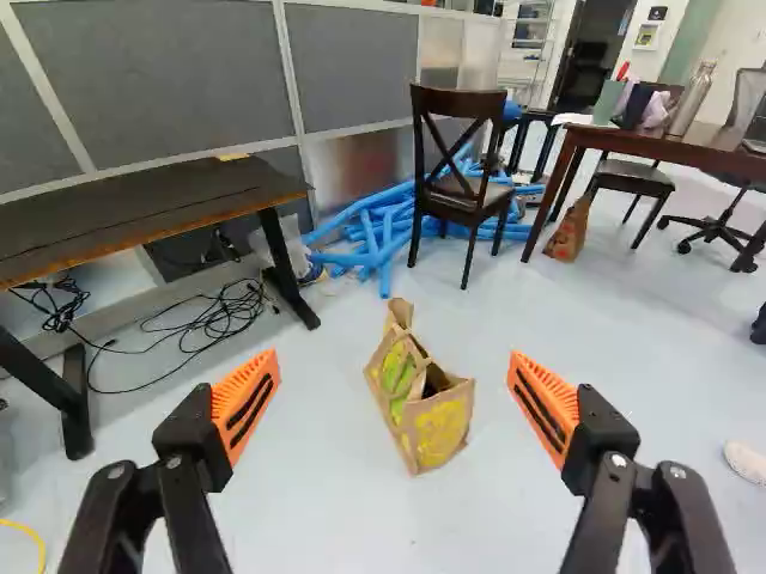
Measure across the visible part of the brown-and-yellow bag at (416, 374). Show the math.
True size: about 49.6 cm
Endpoints: (389, 315), (454, 455)
Apparent size = sqrt((454 - 389)^2 + (455 - 315)^2) = 154 px
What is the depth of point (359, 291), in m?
1.58
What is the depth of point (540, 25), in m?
5.87
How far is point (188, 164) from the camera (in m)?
1.18
